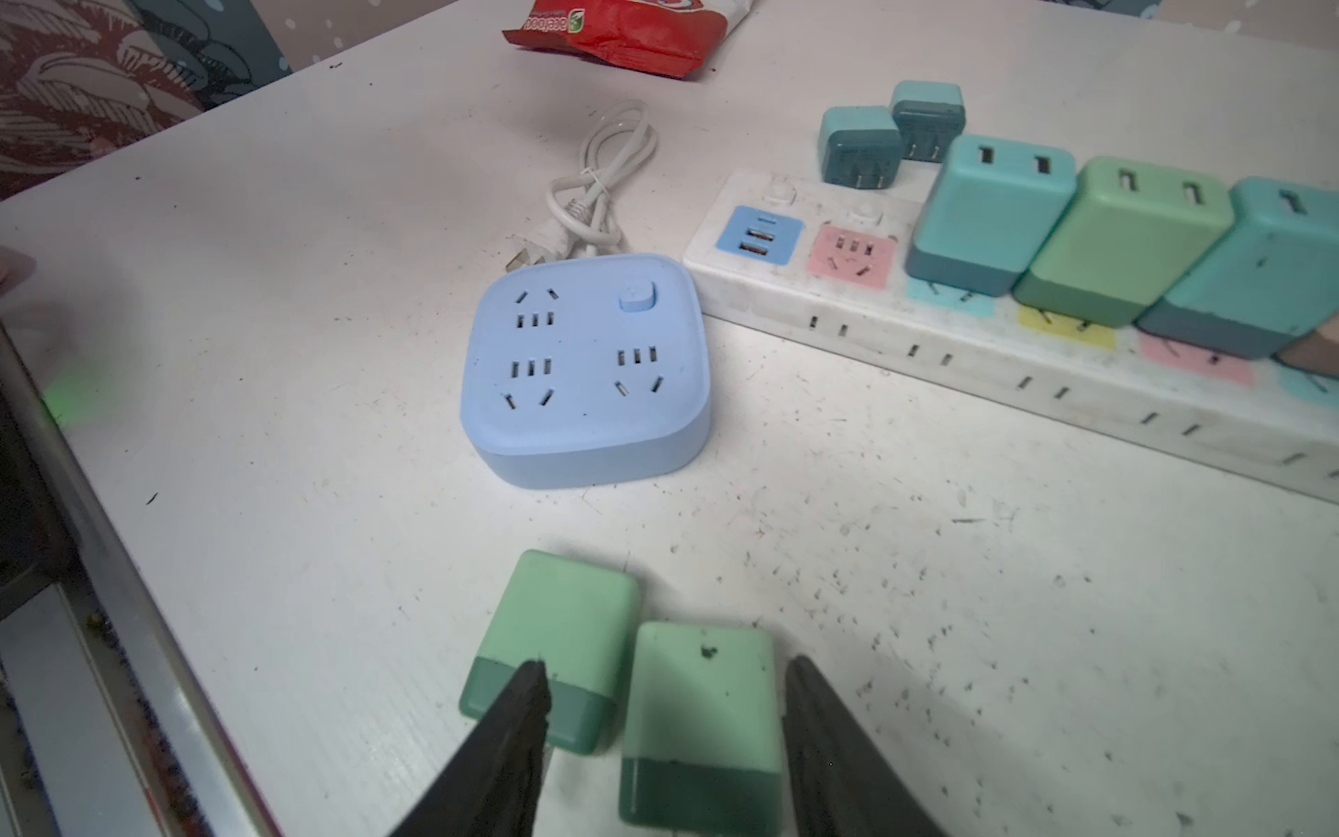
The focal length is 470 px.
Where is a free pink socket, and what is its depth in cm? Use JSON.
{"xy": [853, 257], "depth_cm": 21.0}
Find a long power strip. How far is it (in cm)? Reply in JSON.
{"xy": [816, 283], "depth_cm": 20.2}
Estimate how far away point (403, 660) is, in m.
0.160
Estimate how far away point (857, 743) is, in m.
0.070
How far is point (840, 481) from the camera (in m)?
0.186
